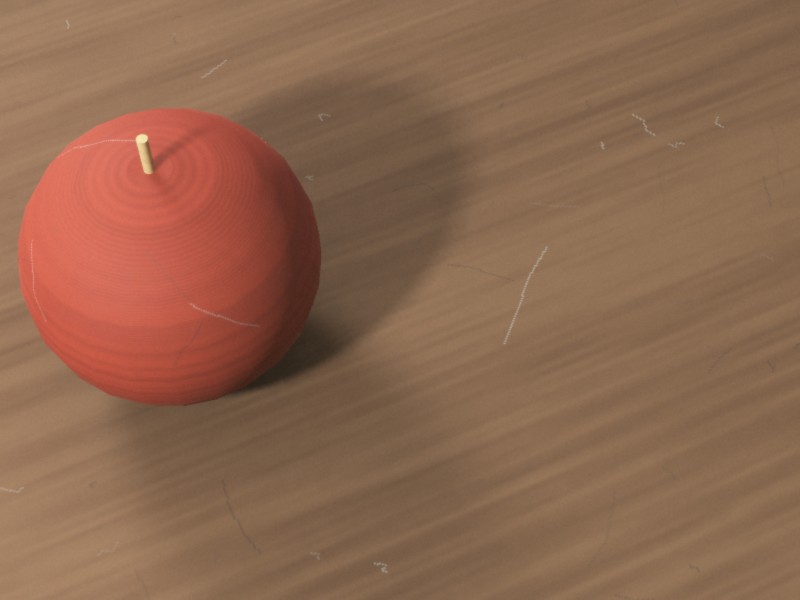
**Question:** Is point (606, 29) more in the foreground than point (284, 303)? Return a boolean.
**Answer:** False

**Question:** Identify whichever of point (161, 114) and point (495, 195) lies farther from the camera.
**Answer:** Of point (161, 114) and point (495, 195), the one with the larger depth is point (495, 195).

**Question:** Need depth of point (83, 251) from the camera. Report lengths in centimetres.
**Answer:** The z-distance from the camera to point (83, 251) is 33.3 cm.

**Question:** Compute the depth of point (289, 444) in camera coordinates. Report lengths in centimetres.
**Answer:** The estimated depth of point (289, 444) from the camera is 37.2 cm.

**Question:** Checking: how far is point (196, 155) from my camera right now in centimetres?
**Answer:** Seen from the camera, point (196, 155) lies at a depth of 34.1 cm.

**Question:** Could you tell me how far apart point (83, 251) and point (495, 195) really are in centimetres?
**Answer:** The segment joining point (83, 251) and point (495, 195) has a length of 12.3 cm.

**Question:** Work out how far point (284, 303) is from point (161, 114). Report lengths in centimetres.
**Answer:** The real-world distance between point (284, 303) and point (161, 114) is approximately 5.2 cm.

